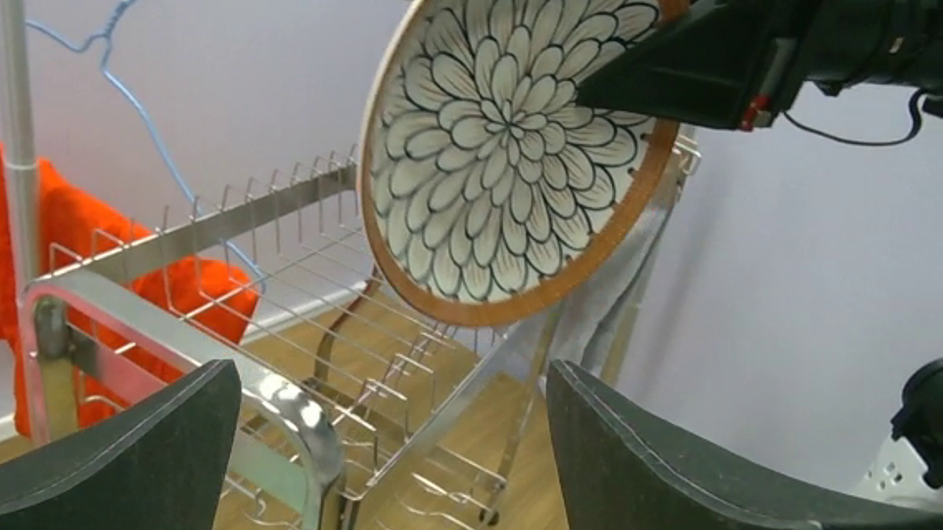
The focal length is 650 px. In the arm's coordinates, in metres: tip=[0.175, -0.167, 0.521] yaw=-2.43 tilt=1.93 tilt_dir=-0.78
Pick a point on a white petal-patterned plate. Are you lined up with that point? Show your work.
White petal-patterned plate: pixel (500, 187)
Where the gripper would land if lowered vertically: below the picture
Gap right in the picture ~ 0.055 m
Gap up in the picture ~ 0.211 m
Picture right, in the arm's axes = (cos(yaw), sin(yaw)) = (cos(-2.43), sin(-2.43)) = (-0.757, -0.653)
Picture up, in the arm's axes = (-sin(yaw), cos(yaw)) = (0.653, -0.757)
Move = gap right * picture right + gap up * picture up = 0.055 * (-0.757, -0.653) + 0.211 * (0.653, -0.757) = (0.096, -0.196) m
Target = tip + move = (0.175, -0.167) + (0.096, -0.196) = (0.271, -0.363) m
Distance to move = sqrt(0.096**2 + (-0.196)**2) = 0.218 m
Lined up (within 0.02 m)? 0.218 >= 0.02, so no
